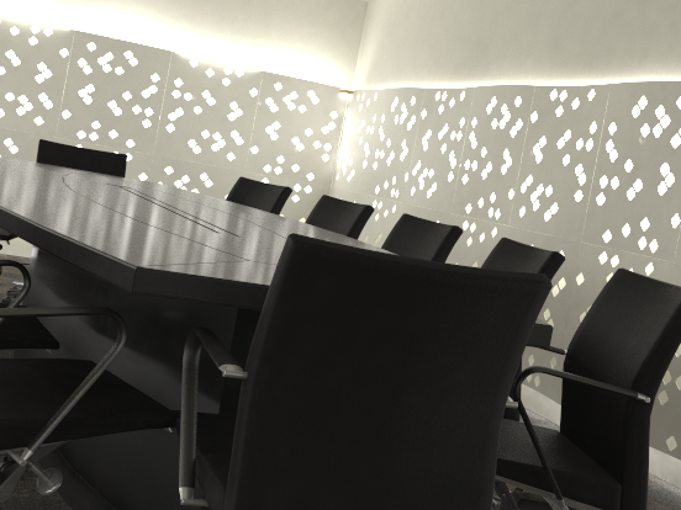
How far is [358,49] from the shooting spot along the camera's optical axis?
7.27 metres

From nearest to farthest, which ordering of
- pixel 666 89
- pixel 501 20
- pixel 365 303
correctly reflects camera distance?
pixel 365 303 < pixel 666 89 < pixel 501 20

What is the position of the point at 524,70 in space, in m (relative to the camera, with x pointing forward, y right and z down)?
(5.17, 0.88, -0.88)

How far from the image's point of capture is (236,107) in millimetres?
7037

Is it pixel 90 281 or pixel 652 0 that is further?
pixel 652 0

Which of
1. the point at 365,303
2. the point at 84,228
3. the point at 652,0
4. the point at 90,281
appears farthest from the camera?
the point at 652,0

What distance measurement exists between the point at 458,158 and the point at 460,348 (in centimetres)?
401

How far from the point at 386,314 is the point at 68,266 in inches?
58.3

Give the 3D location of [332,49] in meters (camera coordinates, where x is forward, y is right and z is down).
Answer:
(7.21, -0.05, -1.36)

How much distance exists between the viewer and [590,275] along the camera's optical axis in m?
4.34

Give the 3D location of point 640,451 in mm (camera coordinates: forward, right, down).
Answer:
(2077, 566, 369)

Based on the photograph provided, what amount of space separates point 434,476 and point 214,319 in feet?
1.99

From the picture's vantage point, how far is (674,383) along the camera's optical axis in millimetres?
3787

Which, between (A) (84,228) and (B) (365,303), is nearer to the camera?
(B) (365,303)

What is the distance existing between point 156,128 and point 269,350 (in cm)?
538

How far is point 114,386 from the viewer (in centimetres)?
202

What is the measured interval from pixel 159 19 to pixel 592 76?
3172 mm

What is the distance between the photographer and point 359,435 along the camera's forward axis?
1.58 m

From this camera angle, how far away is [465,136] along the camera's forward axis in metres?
5.49

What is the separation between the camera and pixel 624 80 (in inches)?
174

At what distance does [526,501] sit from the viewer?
2.24 m

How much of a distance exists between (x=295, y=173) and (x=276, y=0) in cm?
113

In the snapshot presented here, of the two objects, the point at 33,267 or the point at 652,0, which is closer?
the point at 33,267
